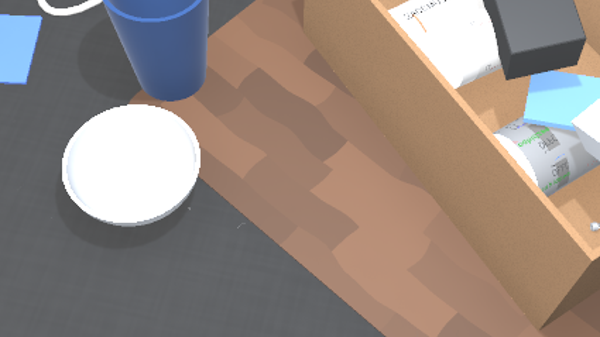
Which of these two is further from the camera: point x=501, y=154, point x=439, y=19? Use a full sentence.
Of point x=501, y=154 and point x=439, y=19, the one farther from the camera is point x=439, y=19.
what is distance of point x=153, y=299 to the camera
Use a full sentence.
In this image, the depth of point x=153, y=299 is roughly 583 millimeters.
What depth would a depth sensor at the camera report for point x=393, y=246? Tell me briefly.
Point x=393, y=246 is at a depth of 602 millimeters.
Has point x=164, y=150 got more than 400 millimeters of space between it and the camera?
Yes
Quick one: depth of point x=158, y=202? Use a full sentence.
As far as I can tell, point x=158, y=202 is 613 millimeters from the camera.
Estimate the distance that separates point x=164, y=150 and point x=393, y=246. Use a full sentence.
Point x=393, y=246 lies at a distance from point x=164, y=150 of about 181 millimeters.
